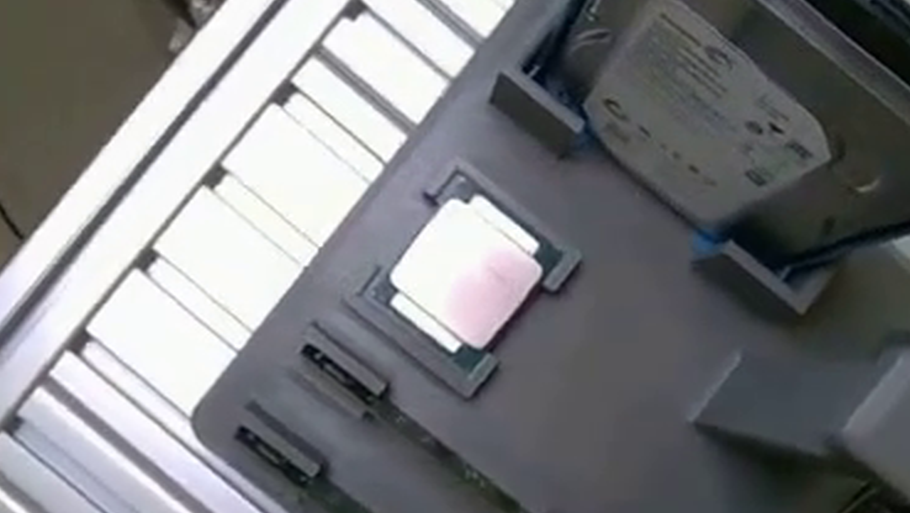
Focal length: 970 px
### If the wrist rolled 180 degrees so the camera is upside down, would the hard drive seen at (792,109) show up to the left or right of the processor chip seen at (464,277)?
Left.

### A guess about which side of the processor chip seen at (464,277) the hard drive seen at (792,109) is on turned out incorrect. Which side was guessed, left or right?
Left.

